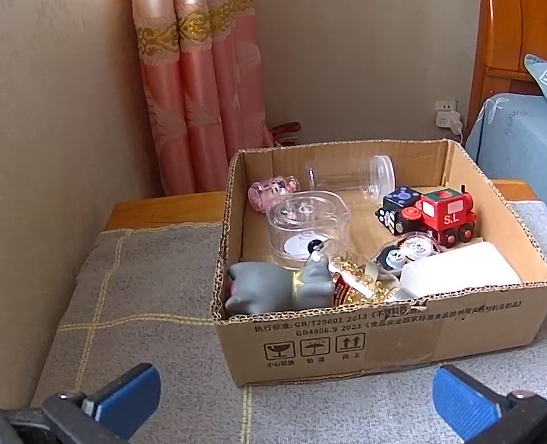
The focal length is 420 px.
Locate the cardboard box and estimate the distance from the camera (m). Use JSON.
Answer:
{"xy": [375, 341], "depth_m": 0.273}

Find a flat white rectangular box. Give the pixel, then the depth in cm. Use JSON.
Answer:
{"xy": [460, 271], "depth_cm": 30.4}

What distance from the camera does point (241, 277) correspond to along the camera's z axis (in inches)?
11.57

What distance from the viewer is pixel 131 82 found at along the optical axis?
2.194ft

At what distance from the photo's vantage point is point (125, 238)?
0.453 meters

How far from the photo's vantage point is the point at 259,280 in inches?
11.28

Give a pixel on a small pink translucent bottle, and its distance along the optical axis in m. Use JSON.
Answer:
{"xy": [274, 192], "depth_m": 0.443}

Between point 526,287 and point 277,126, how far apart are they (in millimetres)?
1209

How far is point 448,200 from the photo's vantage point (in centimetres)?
36.1

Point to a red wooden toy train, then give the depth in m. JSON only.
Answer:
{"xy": [449, 217], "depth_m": 0.366}

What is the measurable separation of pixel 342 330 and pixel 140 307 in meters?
0.196

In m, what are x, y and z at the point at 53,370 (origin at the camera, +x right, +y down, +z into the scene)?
(-0.196, 0.125, 0.318)

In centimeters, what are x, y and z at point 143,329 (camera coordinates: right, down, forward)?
(-11.4, 9.1, 34.6)

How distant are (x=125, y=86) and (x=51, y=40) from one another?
24.4 cm

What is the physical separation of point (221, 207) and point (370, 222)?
0.173 meters

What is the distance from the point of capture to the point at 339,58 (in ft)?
4.201

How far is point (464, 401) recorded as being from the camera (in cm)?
10.3

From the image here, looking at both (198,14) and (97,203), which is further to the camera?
(198,14)

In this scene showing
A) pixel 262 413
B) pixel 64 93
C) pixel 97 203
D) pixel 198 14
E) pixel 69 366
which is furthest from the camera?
pixel 198 14

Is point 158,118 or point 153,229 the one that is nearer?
point 153,229

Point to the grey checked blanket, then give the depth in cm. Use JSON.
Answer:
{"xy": [166, 285], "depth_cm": 38.6}

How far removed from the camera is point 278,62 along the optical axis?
128.3 centimetres

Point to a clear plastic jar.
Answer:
(350, 177)
